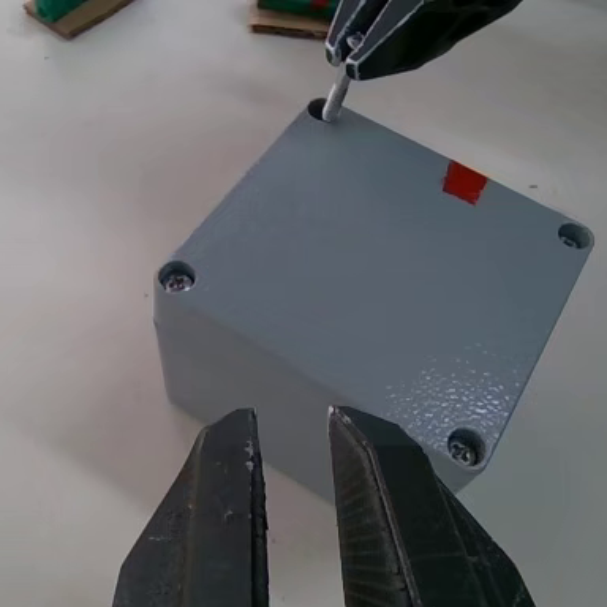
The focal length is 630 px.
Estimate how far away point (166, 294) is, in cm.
12.7
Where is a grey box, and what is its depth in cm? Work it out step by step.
Position in the image: (397, 299)
Opposite edges: (193, 232), (519, 392)
Size in the image = sqrt((519 - 193)^2 + (392 - 232)^2) = 363 px
True size ≈ 7.4 cm
Depth = focal length * true size / size in the image = 630 * 7.4 / 363 = 12.8 cm
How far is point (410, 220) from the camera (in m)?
0.14
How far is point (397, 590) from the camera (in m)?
0.06
